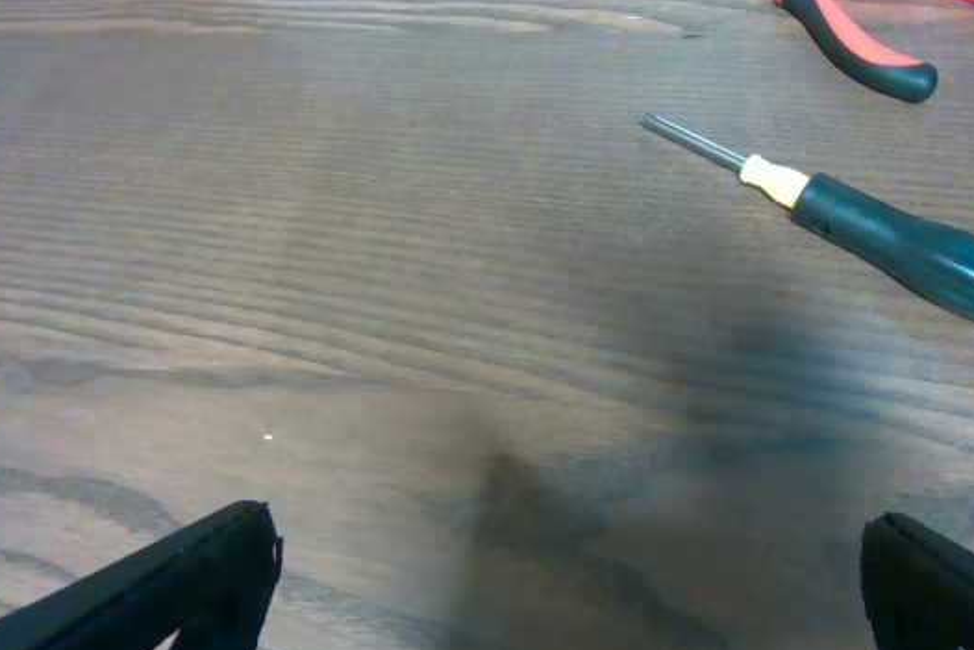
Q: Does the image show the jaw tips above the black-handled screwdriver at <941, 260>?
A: no
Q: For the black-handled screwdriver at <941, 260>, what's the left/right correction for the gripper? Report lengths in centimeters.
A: 11.2 right
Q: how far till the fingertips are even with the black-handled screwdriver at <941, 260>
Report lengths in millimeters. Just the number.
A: 101
